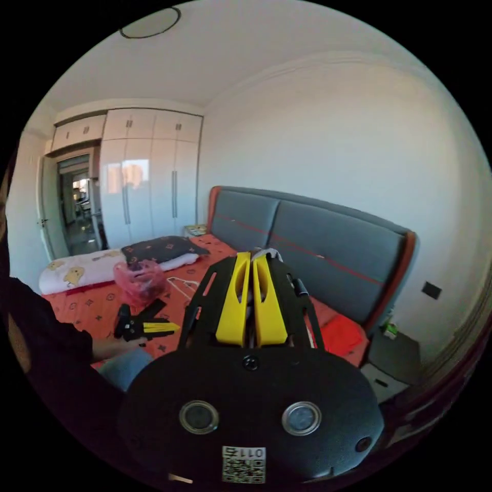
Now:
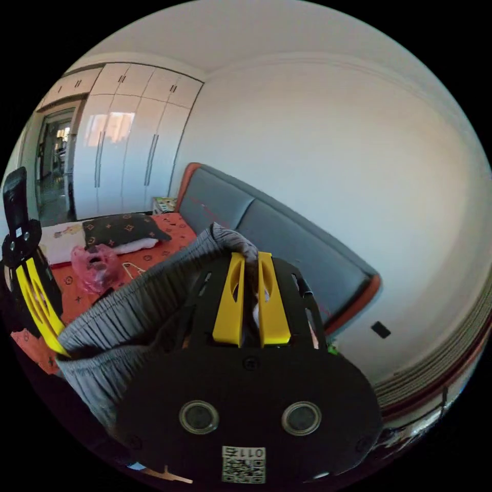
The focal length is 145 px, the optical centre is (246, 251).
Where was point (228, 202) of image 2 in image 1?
[257, 210]
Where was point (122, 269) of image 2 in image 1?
[167, 283]
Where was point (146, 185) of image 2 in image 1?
[175, 217]
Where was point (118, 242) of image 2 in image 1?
[160, 259]
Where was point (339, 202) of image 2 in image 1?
[354, 180]
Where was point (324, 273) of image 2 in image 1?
[363, 244]
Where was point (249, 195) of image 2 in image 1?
[274, 198]
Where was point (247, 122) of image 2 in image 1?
[255, 139]
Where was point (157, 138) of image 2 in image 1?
[176, 174]
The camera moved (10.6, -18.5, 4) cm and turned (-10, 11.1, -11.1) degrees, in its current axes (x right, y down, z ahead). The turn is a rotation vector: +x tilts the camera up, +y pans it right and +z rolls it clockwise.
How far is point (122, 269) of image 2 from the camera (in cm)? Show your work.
In image 1: (167, 283)
Lens distortion: too large to triangulate
Estimated depth ≈ 79.5 cm
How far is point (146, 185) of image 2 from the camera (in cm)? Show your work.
In image 1: (175, 217)
Lens distortion: too large to triangulate
Estimated depth ≈ 190.2 cm
